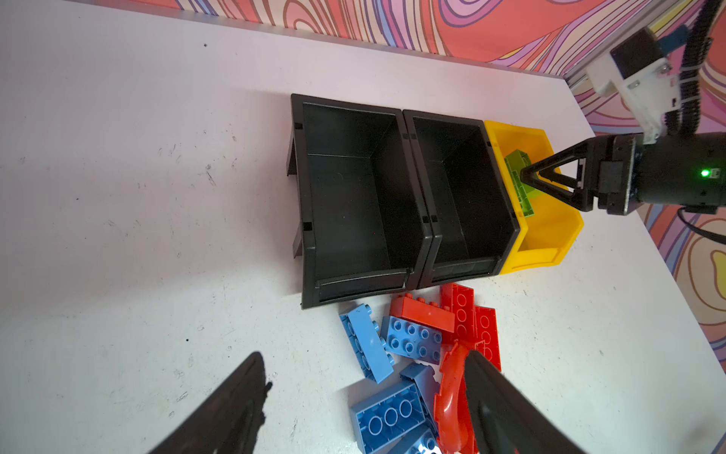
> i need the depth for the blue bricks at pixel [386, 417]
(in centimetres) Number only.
23.9
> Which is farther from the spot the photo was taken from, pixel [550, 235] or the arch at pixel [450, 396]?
pixel [550, 235]
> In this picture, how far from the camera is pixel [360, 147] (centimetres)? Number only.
31.4
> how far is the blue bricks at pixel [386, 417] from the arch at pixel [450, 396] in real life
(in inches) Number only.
2.5
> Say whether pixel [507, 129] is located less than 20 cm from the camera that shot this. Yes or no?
No.
